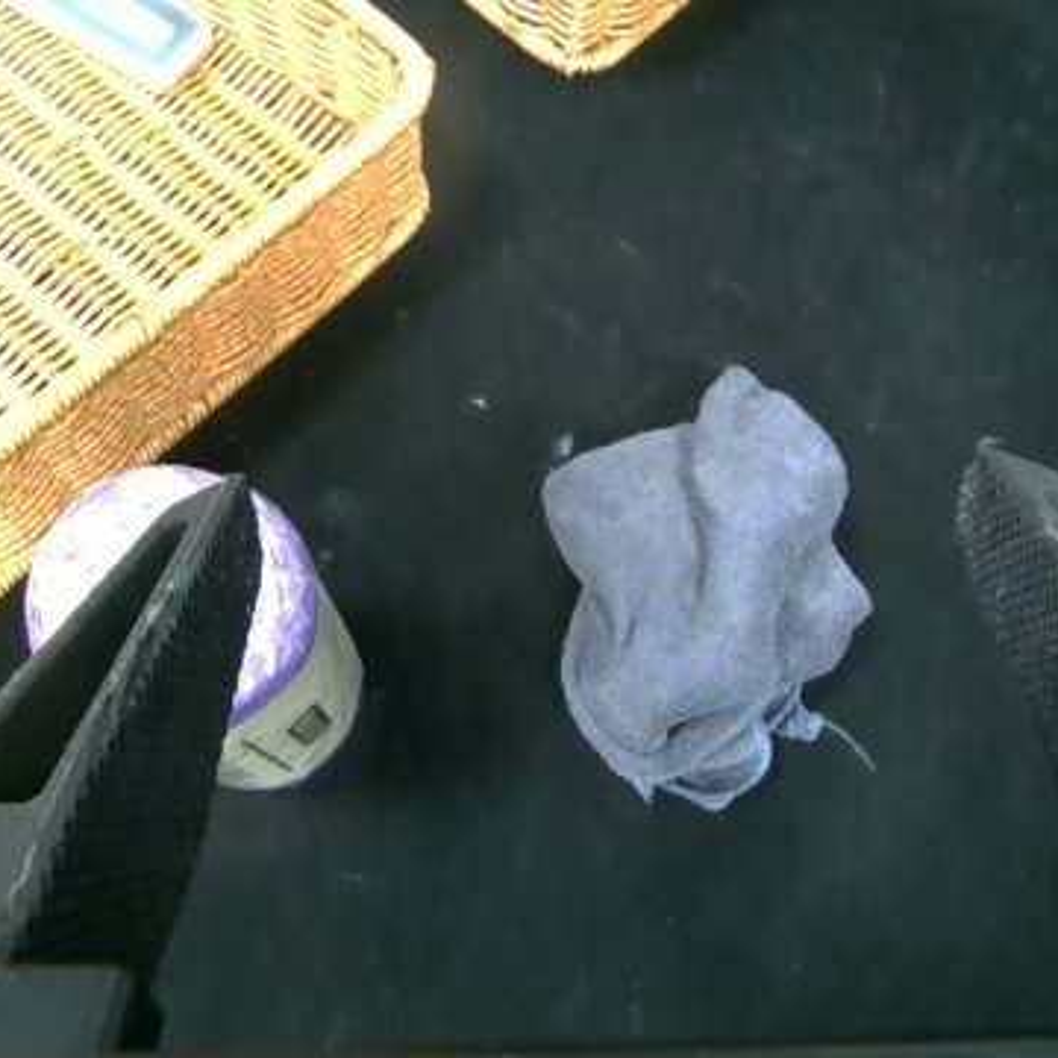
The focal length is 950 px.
With the gripper opened to 7.2 cm, will the grey cloth at (721, 606) fit between the fingers?
nope

If I'm looking through this camera, how far away is the grey cloth at (721, 606) (cm)?
It's 26.7 cm away.

